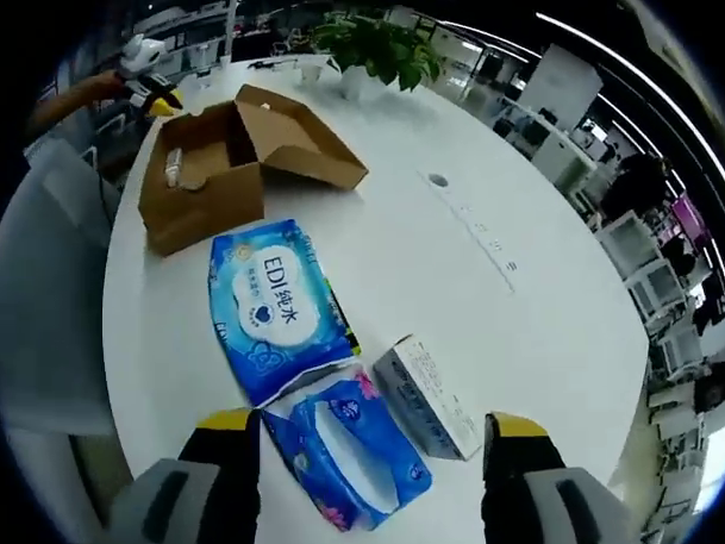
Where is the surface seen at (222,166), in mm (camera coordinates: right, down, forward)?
(-247, -192, 367)

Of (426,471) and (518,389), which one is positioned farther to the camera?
(518,389)

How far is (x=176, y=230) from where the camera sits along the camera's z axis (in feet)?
0.797

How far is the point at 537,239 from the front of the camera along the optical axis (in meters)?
0.437

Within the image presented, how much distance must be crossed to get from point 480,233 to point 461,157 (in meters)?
0.279

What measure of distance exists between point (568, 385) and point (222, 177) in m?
0.548

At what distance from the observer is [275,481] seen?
15.8 cm

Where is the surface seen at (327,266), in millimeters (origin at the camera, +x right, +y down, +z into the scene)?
(-41, -7, 296)

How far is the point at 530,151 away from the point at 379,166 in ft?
14.185

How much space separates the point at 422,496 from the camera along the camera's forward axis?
168mm

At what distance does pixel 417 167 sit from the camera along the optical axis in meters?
0.466

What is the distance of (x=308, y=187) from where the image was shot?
368mm

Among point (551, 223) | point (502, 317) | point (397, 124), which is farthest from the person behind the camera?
point (397, 124)

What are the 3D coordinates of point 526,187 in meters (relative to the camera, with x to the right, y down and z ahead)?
(0.457, -0.251, 0.574)

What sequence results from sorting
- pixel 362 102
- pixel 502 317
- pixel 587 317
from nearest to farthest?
pixel 502 317 → pixel 587 317 → pixel 362 102

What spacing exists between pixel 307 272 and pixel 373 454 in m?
0.174

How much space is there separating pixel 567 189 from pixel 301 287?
137.85 inches

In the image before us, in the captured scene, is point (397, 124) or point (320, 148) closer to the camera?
point (320, 148)

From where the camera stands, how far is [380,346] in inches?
9.96

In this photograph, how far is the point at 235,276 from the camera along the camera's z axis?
23.4 cm

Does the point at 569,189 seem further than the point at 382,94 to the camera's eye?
Yes

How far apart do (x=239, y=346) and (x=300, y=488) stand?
14.2cm

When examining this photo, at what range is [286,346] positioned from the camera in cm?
20.2
